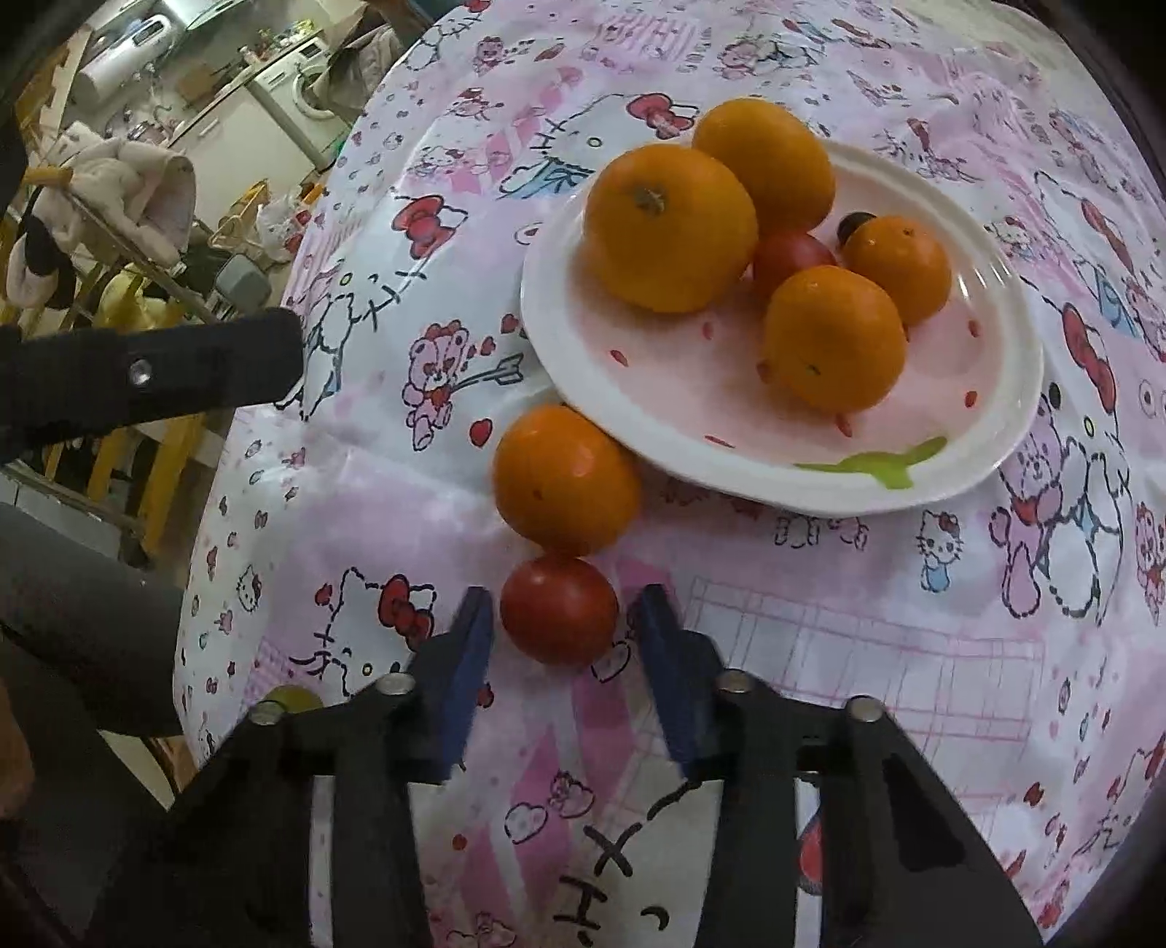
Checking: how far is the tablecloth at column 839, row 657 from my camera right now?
9.7 centimetres
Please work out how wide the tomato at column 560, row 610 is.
3.2 centimetres
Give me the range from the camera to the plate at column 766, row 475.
10.3 centimetres
